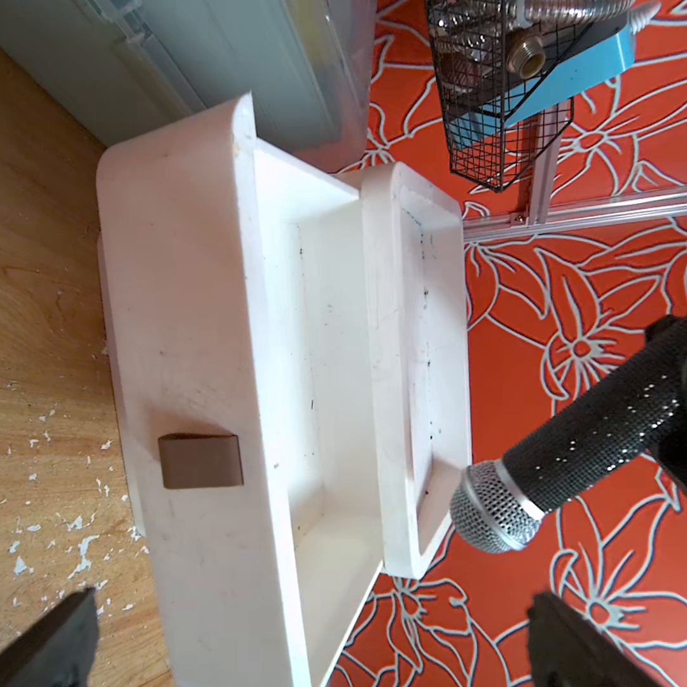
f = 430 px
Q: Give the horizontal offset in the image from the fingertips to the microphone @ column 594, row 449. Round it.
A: 15 centimeters to the right
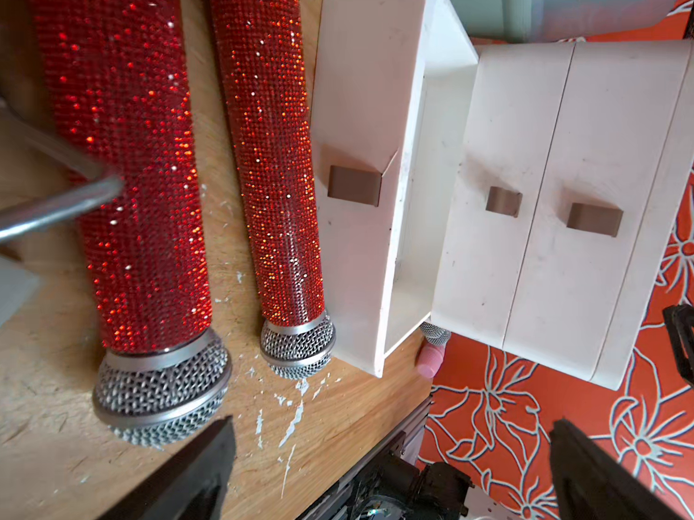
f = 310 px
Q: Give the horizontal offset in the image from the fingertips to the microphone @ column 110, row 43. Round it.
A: 9 centimeters to the left
